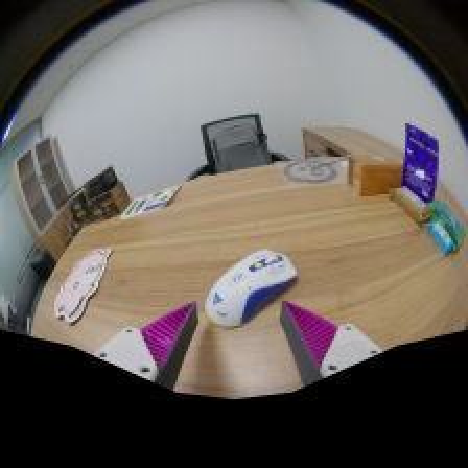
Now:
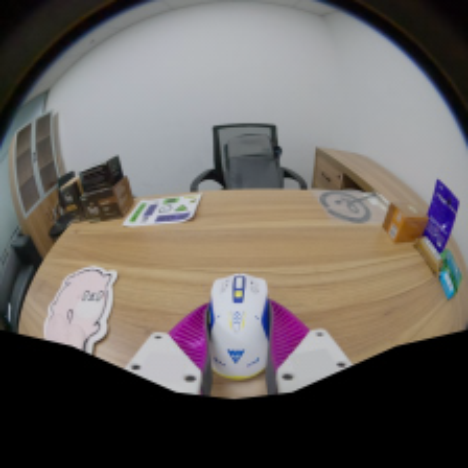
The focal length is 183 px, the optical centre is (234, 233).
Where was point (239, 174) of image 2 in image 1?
[228, 164]
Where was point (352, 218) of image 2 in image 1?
[313, 180]
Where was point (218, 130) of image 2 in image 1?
[206, 128]
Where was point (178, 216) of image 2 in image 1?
[161, 203]
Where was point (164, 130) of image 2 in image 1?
[159, 137]
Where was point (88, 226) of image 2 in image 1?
[95, 226]
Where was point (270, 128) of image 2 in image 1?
[254, 117]
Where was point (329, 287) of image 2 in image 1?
[265, 237]
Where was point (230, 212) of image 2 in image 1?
[200, 193]
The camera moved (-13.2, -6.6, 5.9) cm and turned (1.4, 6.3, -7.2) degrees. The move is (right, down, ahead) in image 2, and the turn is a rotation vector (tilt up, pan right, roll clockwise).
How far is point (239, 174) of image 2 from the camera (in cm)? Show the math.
In image 1: (228, 164)
Lens distortion: small
Without the rotation = (228, 164) rotated by (-1.4, -6.3, 7.2) degrees = (216, 167)
Parallax in x = 216 − 239 = -23 px
Pixels from centre = 216 − 234 = -18 px
Depth = (focal length × move right − pixels from centre × move ahead) / parallax = (183 × (-13.2) − (-18) × 5.9) / (-23) = (-2415.6 − (-106.2)) / (-23) = -2309.4 / (-23) = 100.4 cm
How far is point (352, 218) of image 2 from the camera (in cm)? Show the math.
In image 1: (313, 180)
Lens distortion: too large to triangulate
Estimated depth ≈ 39.8 cm
